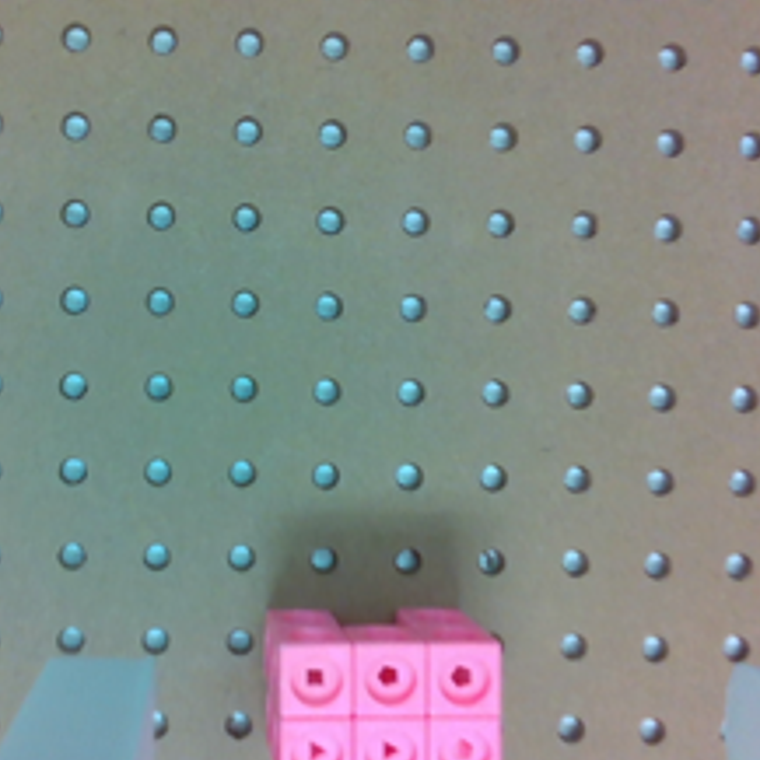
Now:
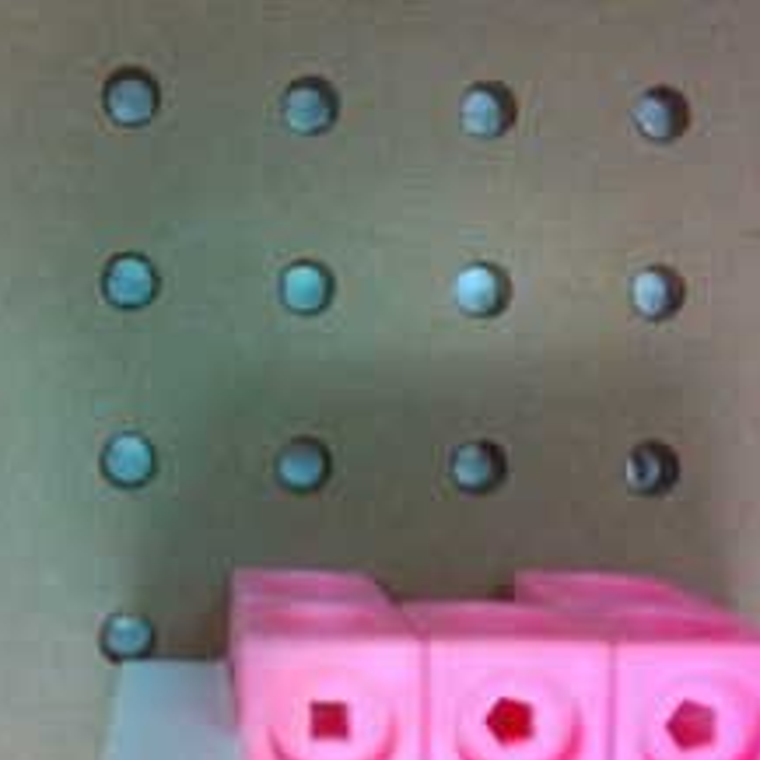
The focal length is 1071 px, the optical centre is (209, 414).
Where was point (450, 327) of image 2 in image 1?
[394, 495]
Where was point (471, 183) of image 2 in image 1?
[403, 427]
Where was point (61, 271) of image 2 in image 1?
[210, 469]
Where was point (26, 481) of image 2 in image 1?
[193, 567]
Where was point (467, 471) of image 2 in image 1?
[402, 563]
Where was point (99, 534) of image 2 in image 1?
[227, 592]
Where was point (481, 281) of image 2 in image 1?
[409, 471]
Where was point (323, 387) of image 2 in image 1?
[333, 523]
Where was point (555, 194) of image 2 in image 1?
[443, 432]
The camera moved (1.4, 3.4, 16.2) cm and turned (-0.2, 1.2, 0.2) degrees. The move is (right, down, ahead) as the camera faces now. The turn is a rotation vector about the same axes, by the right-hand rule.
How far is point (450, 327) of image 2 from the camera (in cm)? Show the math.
In image 1: (394, 495)
Lens distortion: small
Corrected for the turn = (394, 495) rotated by (0.2, -1.2, -0.2) degrees = (371, 490)
Parallax in y = 490 − 327 = 163 px
Pixels from centre = 490 − 414 = 76 px
Depth = (focal length × move down − pixels from centre × move ahead) ÷ parallax = (1071 × 3.4 − 76 × 16.2) ÷ 163 = (3641.4 − 1231.2) ÷ 163 = 2410.2 ÷ 163 = 14.8 cm
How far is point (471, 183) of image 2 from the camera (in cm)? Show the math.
In image 1: (403, 427)
Lens distortion: small
Corrected for the turn = (403, 427) rotated by (0.2, -1.2, -0.2) degrees = (380, 423)
Parallax in y = 423 − 183 = 240 px
Pixels from centre = 423 − 414 = 9 px
Depth = (focal length × move down − pixels from centre × move ahead) ÷ parallax = (1071 × 3.4 − 9 × 16.2) ÷ 240 = (3641.4 − 145.8) ÷ 240 = 3495.6 ÷ 240 = 14.6 cm
